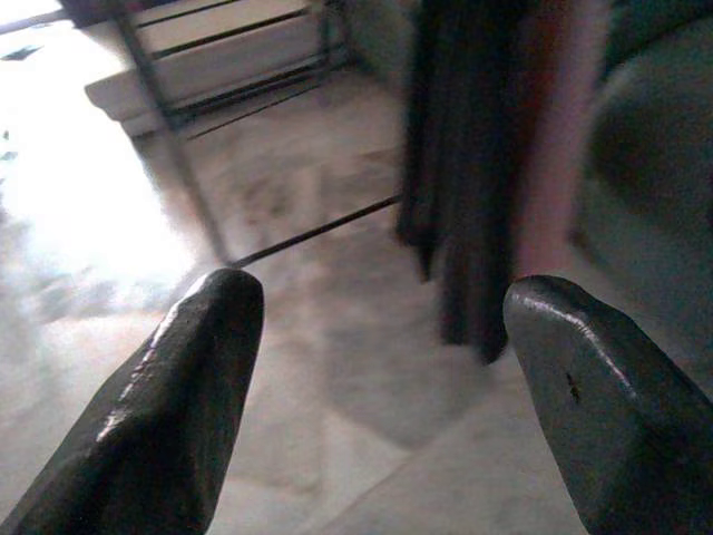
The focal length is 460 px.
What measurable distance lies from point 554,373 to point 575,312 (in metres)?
0.013

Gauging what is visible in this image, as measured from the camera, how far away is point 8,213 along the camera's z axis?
123.3 cm

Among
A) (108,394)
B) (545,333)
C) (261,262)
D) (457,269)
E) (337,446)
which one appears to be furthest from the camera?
(261,262)

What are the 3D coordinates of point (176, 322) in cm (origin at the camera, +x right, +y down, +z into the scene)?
(-2.9, 0.8, 7.1)

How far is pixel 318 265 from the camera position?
3.141 ft

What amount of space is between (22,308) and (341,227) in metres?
0.724

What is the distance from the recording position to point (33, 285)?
1.024 meters

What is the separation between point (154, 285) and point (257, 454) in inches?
18.39

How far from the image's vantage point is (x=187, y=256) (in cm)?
102.7

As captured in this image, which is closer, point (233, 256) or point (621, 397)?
point (621, 397)

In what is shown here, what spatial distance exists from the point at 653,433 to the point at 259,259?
946 millimetres

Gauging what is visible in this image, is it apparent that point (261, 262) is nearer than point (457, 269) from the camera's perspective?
No

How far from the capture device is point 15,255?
43.63 inches

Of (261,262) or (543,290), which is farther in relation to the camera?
(261,262)

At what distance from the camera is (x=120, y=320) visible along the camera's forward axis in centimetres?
92.1

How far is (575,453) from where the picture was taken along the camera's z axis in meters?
0.074

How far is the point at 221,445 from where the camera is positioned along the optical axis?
7.3cm

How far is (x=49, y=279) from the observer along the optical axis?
1033mm

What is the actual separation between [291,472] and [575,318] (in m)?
0.707

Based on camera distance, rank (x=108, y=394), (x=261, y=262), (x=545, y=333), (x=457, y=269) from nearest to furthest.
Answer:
1. (x=108, y=394)
2. (x=545, y=333)
3. (x=457, y=269)
4. (x=261, y=262)

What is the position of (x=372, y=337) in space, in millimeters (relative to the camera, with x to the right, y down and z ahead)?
(22, 122, 838)

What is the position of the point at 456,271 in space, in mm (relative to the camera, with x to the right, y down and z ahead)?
(105, 0, 494)

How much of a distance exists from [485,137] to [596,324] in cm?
33.7
